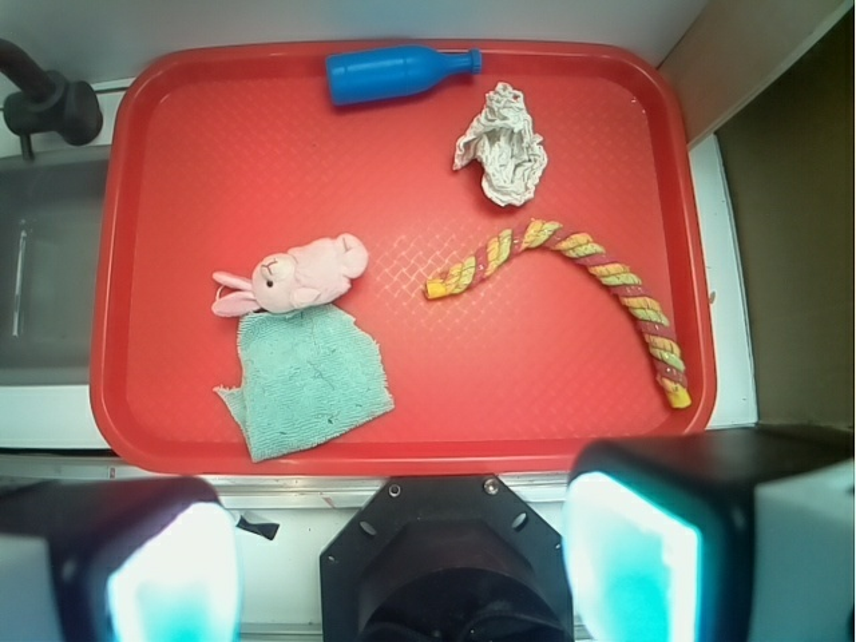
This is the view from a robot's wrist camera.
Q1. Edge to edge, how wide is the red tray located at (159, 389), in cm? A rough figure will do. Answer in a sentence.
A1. The estimated width of the red tray located at (159, 389) is 25 cm.

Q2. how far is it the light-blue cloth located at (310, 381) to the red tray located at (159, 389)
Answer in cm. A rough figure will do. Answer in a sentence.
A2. Measured in 3D, the distance from the light-blue cloth located at (310, 381) to the red tray located at (159, 389) is 10 cm.

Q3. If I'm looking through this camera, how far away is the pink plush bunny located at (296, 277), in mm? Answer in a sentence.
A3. The camera is separated from the pink plush bunny located at (296, 277) by 265 mm.

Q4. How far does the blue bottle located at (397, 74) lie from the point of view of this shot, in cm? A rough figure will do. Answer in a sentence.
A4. In this image, the depth of the blue bottle located at (397, 74) is roughly 30 cm.

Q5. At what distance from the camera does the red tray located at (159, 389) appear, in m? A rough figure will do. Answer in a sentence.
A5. The camera sees the red tray located at (159, 389) at a depth of 0.28 m.

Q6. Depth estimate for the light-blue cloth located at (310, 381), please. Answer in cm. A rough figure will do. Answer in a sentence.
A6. In this image, the depth of the light-blue cloth located at (310, 381) is roughly 28 cm.

